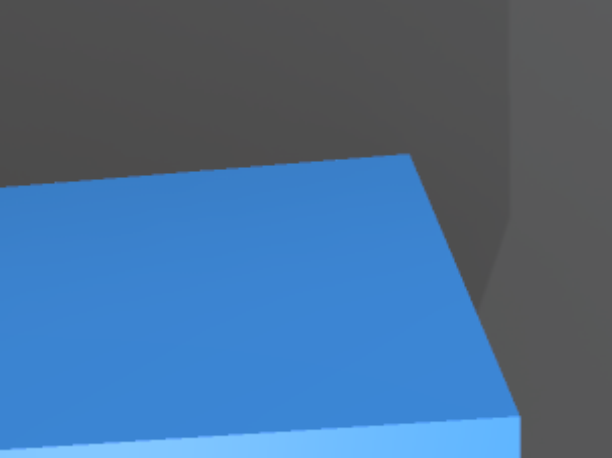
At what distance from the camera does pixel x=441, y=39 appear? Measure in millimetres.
155 mm
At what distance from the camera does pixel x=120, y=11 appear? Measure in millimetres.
151 mm
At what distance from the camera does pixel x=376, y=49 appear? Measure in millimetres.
155 mm
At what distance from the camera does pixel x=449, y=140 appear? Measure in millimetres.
160 mm
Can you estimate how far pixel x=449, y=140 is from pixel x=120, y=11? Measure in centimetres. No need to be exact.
4 cm
